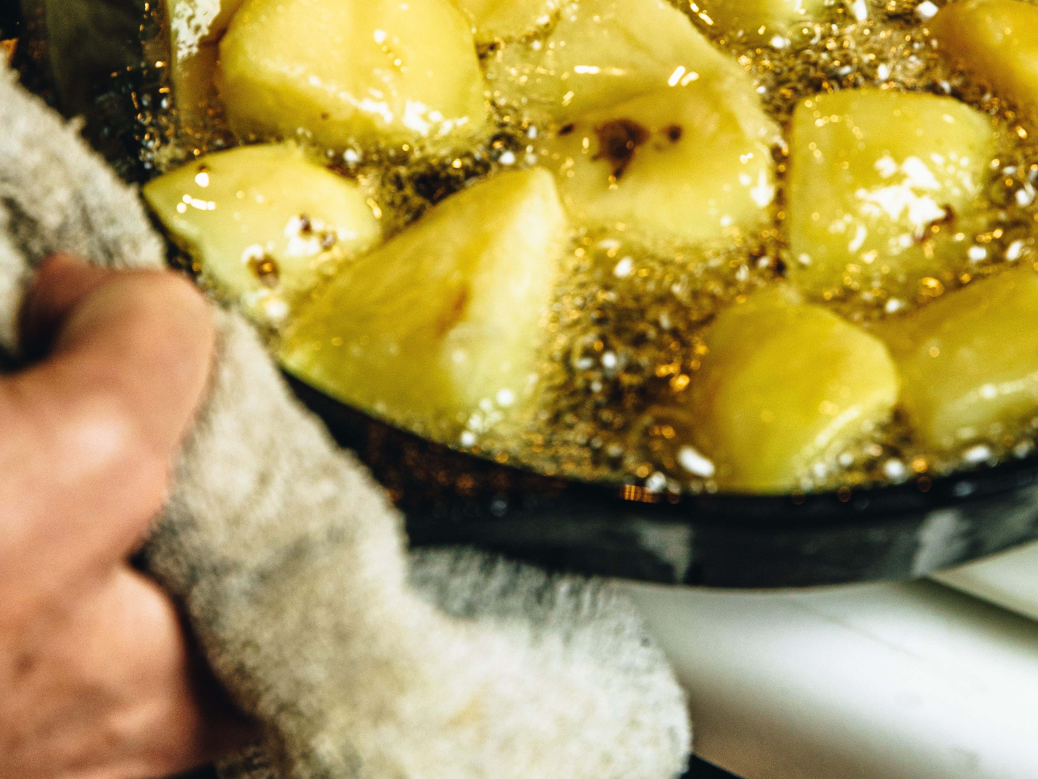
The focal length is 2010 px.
> Let's figure out how wide the peeled potato chunk near x=442, y=313 is.
Around 1.4 inches across.
> distance from camera to the peeled potato chunk near x=442, y=313?
Close to 13.5 inches.
